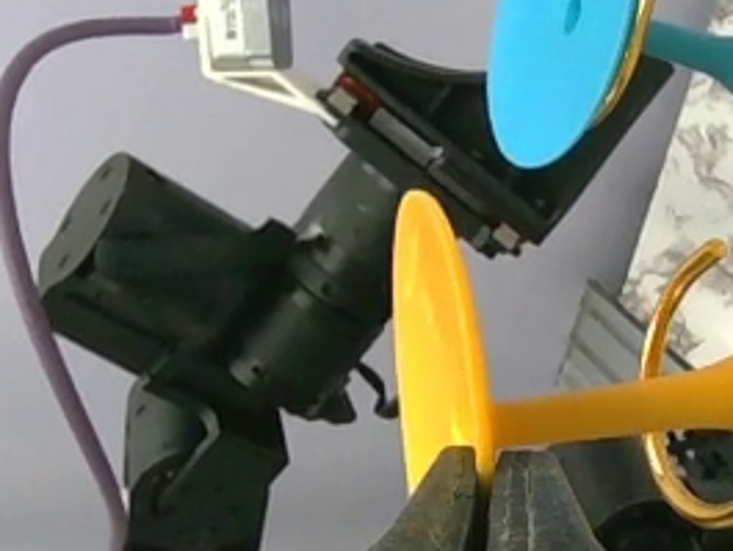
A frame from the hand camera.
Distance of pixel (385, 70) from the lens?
approximately 41 centimetres
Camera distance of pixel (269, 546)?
approximately 87 centimetres
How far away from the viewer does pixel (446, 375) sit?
approximately 16 centimetres
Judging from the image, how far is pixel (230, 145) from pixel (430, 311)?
approximately 59 centimetres
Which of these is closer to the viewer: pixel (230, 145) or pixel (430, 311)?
pixel (430, 311)
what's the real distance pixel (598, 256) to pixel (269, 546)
approximately 34 centimetres
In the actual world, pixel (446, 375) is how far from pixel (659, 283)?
approximately 62 centimetres
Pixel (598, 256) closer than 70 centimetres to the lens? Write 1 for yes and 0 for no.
0
